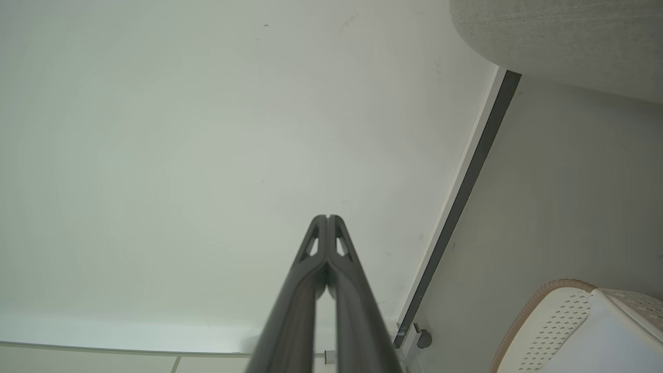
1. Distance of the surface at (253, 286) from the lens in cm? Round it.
I'd say 91 cm.
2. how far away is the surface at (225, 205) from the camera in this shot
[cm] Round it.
Maybe 72 cm.
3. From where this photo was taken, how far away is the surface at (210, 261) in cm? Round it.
It's about 83 cm away.
